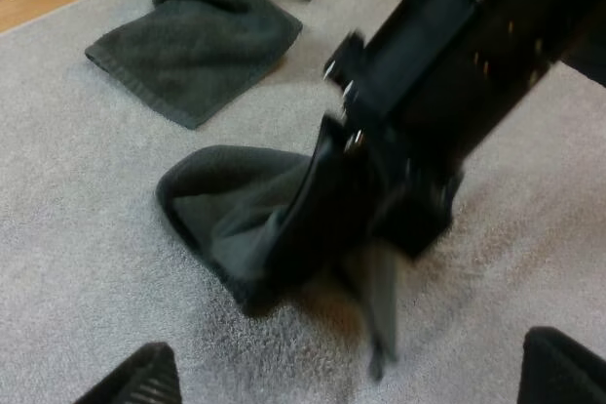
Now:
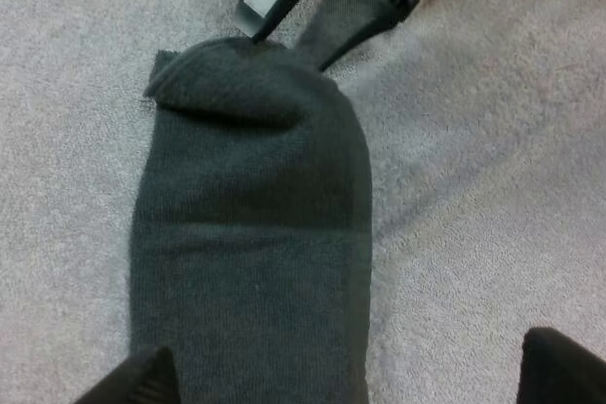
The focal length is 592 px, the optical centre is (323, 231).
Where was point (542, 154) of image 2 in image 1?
[475, 324]
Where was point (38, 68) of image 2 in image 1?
[1, 311]
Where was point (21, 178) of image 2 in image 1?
out of view
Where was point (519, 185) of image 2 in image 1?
[461, 357]
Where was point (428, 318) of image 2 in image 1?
out of view
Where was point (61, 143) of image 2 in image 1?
[24, 381]
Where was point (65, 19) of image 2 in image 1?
[26, 261]
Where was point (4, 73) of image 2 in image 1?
out of view
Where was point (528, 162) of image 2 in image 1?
[465, 333]
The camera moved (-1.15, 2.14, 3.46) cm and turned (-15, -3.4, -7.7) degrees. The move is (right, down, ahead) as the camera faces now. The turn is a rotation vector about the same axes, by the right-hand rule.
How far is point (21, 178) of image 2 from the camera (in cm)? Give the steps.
Same point in image 1: out of view, so can't triangulate
Depth by eye ≈ 35.4 cm
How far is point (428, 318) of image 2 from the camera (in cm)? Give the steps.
Same point in image 1: out of view, so can't triangulate
Depth by eye ≈ 35.5 cm
